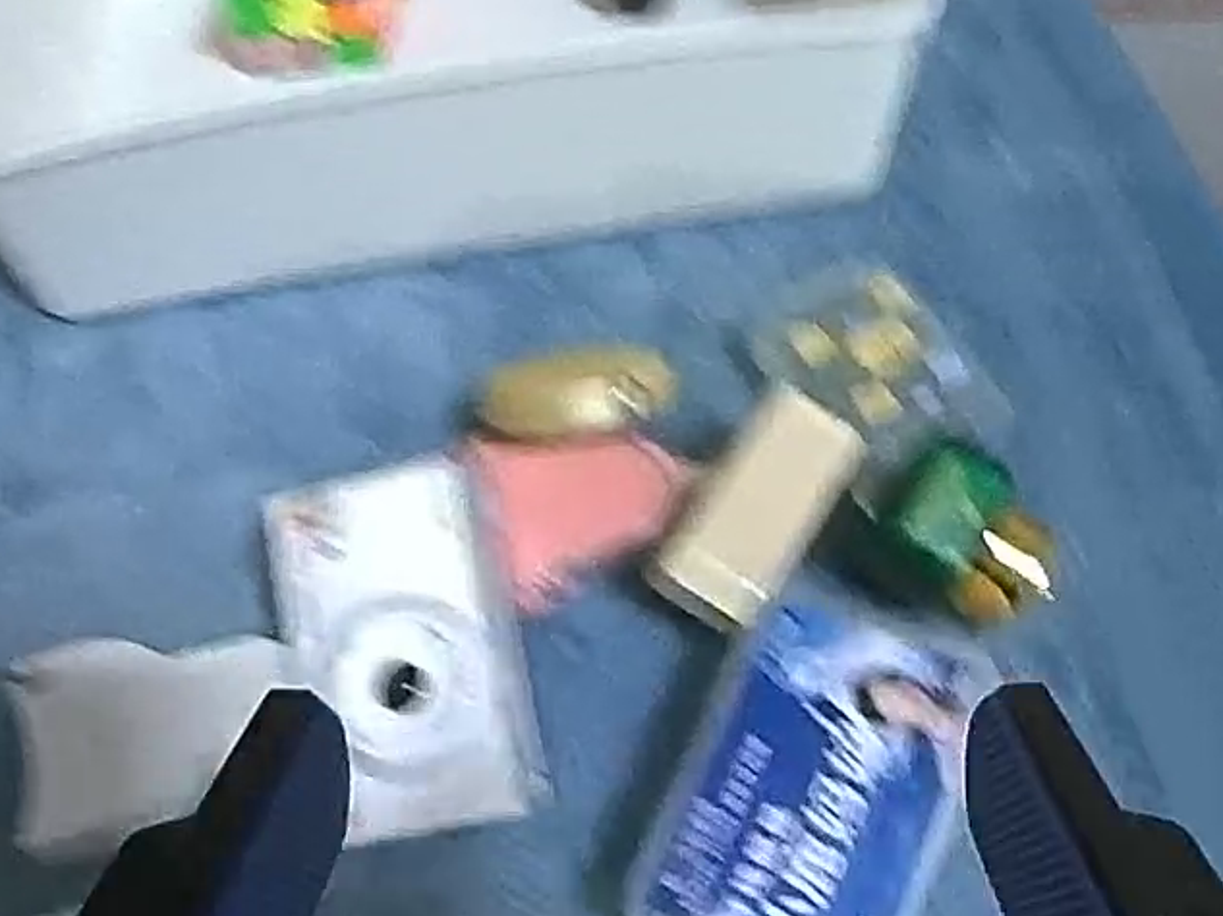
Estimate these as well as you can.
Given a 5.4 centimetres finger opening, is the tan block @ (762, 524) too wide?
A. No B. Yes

A. No

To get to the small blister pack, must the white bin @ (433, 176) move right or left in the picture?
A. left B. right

B. right

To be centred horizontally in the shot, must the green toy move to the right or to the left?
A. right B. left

B. left

